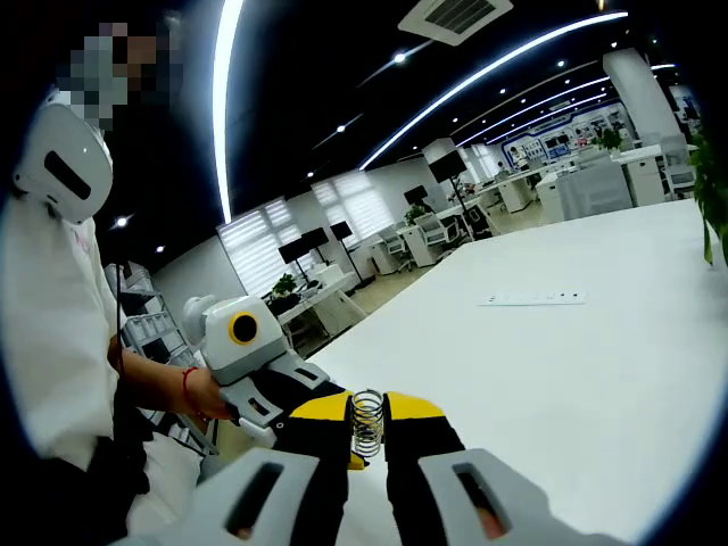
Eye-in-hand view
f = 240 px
Next, the distance between the point at (x=360, y=346) and the point at (x=457, y=211). In m, please. Number only. 3.44
Next, the distance between the point at (x=241, y=209) and the point at (x=270, y=246). In m, please. Number only. 1.03
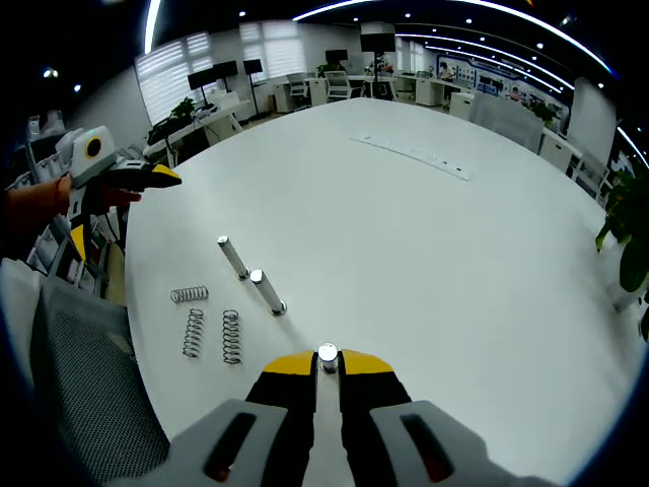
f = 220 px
Next, the distance between the point at (x=249, y=209) and the point at (x=460, y=238). In m, please. Number only. 0.31
Next, the distance between the point at (x=338, y=284) and the point at (x=395, y=255). In m, please. Number only. 0.07
